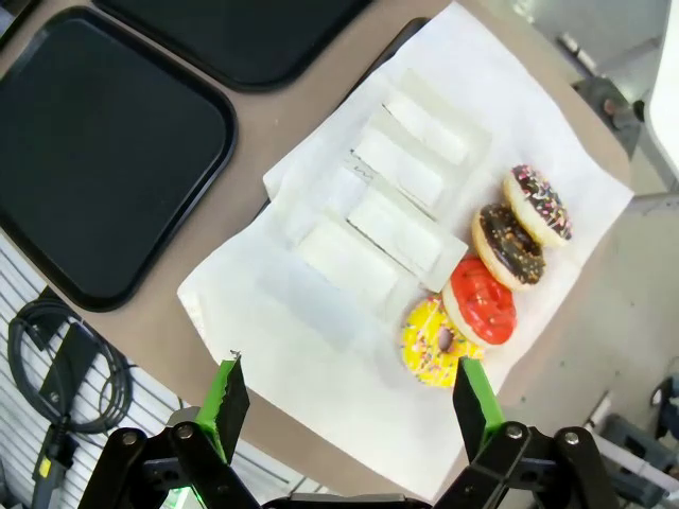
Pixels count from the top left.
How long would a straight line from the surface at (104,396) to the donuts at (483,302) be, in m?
0.539 metres.
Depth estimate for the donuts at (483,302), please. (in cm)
32.7 centimetres.
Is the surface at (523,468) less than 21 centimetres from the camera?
Yep.
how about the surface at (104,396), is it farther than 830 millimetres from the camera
Nope.
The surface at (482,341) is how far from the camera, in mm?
324 millimetres.
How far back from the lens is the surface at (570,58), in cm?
139.9 centimetres.
